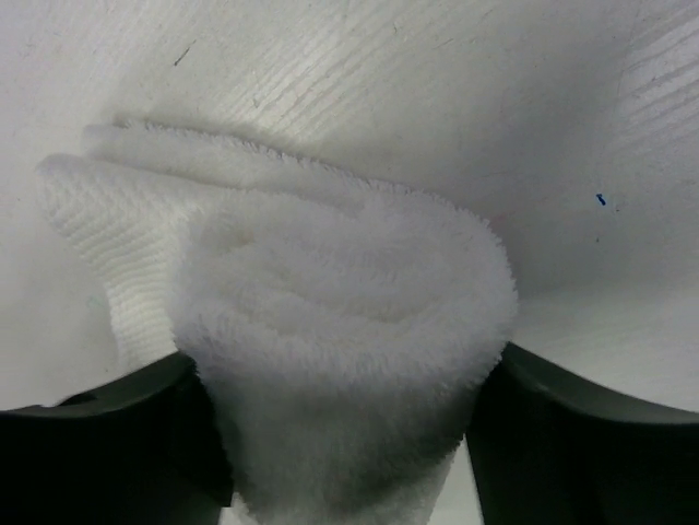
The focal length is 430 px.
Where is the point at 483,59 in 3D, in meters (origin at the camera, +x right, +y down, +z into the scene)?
(0.034, -0.057, 0.116)

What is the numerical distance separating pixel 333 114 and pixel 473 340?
8.4 centimetres

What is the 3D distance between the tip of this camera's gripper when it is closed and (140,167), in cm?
9.6

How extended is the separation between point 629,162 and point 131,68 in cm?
16.8

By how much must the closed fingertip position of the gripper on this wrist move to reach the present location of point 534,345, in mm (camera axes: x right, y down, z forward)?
(68, 11, 13)

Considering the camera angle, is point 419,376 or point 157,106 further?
point 157,106

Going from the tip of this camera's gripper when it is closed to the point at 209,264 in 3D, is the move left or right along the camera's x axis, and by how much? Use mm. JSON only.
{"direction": "left", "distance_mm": 40}

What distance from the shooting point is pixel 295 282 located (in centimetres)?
11.6

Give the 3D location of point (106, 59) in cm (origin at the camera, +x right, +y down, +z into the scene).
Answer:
(-9.3, -7.7, 15.7)

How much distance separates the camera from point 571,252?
13.8 cm

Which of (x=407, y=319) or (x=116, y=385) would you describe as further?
(x=407, y=319)

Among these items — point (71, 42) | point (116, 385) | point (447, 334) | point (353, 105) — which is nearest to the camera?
point (116, 385)

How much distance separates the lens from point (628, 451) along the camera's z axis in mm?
50

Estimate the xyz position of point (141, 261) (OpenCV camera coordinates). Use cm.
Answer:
(-8.2, -0.3, 16.1)

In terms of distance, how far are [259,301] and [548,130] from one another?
0.093 metres

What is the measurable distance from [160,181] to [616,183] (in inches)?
5.70

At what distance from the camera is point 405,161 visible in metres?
0.140

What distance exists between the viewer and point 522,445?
8.2cm

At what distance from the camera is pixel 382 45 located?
4.84 inches

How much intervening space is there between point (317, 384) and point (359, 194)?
2.65 inches

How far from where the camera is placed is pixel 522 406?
0.267 feet

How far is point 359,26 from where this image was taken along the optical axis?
12.2 centimetres

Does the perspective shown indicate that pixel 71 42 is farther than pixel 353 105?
Yes

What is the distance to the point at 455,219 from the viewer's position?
0.452ft

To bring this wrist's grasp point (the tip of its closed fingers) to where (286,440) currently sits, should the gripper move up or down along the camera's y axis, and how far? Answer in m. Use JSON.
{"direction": "down", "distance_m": 0.024}

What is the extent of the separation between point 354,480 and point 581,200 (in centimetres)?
10.3

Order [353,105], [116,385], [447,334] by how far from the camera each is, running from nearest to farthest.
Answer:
[116,385]
[447,334]
[353,105]
